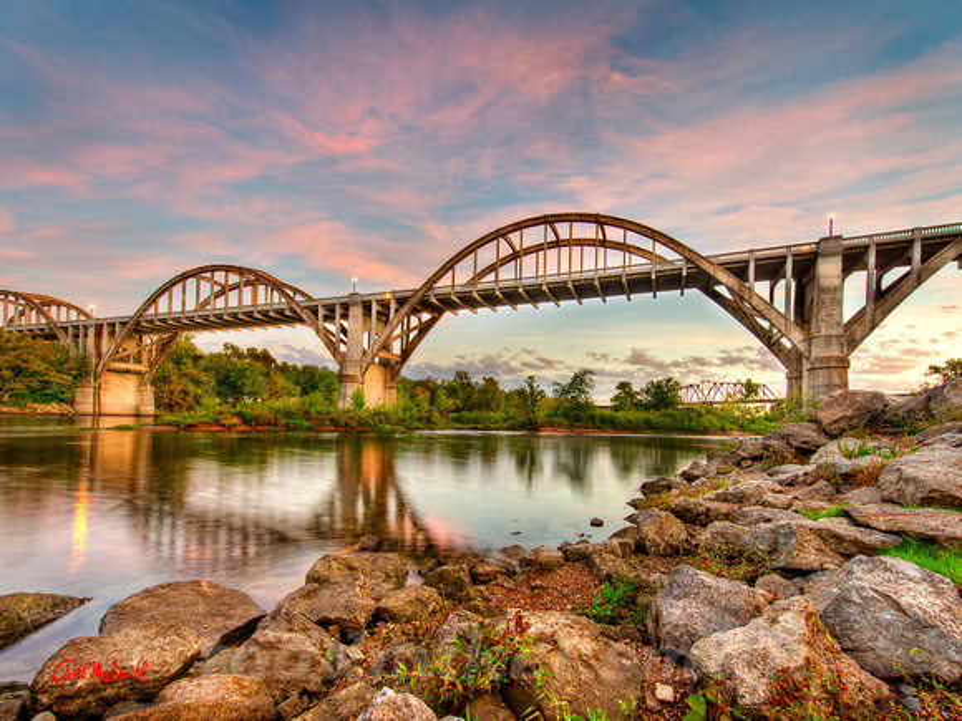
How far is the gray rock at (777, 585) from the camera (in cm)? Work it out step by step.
Opposite edges: (759, 577), (797, 595)
Physical span ≈ 37.5 cm
Apparent span = √((797 - 759)² + (595 - 577)²) = 42 px
Focal length ≈ 450 px
Distance from the camera = focal length · physical span / apparent span = 450 · 37.5 / 42 = 401.8 cm
